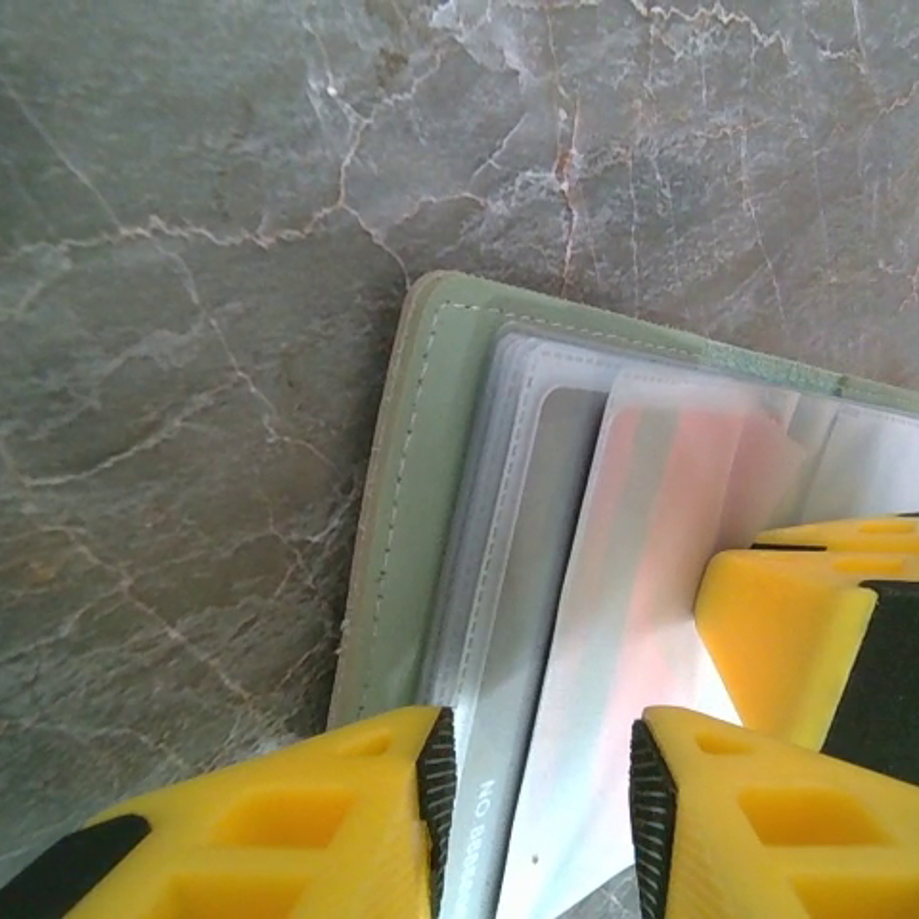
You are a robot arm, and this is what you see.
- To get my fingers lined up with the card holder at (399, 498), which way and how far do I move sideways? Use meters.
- In the left-right direction, the card holder at (399, 498) is displaced from the claw by 0.018 m left.
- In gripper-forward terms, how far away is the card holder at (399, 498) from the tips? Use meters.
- Measured along the approach axis, the fingertips are short of the card holder at (399, 498) by 0.012 m.
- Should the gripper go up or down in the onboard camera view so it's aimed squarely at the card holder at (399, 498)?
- Seen from the hand camera, aiming at the card holder at (399, 498) calls for a shift up.
